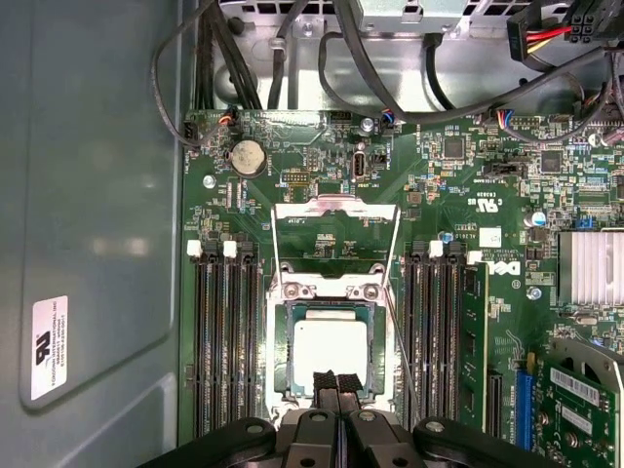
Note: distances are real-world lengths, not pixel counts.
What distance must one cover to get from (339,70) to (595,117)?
0.153 m

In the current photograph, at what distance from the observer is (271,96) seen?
0.246 metres

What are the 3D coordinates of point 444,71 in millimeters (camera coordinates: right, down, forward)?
(84, -106, 243)

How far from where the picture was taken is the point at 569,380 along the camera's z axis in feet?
0.602

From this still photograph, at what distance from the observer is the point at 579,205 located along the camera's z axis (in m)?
0.227

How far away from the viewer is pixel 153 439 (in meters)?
0.209

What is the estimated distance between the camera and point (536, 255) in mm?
226

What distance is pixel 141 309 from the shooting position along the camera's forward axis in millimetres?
189

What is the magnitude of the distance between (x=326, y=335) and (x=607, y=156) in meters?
0.198

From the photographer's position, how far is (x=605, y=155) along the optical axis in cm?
22.7

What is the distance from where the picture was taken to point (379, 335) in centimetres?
22.7

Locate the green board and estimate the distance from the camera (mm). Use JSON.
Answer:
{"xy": [430, 195], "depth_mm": 229}

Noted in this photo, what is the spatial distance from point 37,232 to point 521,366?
0.248 metres

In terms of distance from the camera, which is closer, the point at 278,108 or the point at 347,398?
the point at 347,398

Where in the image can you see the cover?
(335,208)

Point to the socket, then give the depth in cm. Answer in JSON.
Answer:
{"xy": [280, 350], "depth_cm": 22.9}

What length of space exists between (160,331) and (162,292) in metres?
0.021

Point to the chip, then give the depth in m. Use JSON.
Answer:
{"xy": [330, 352], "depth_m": 0.221}

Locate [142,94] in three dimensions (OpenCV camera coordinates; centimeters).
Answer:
(-8.2, -7.0, 18.5)

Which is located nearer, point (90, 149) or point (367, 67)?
point (90, 149)

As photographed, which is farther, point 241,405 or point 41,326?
point 241,405
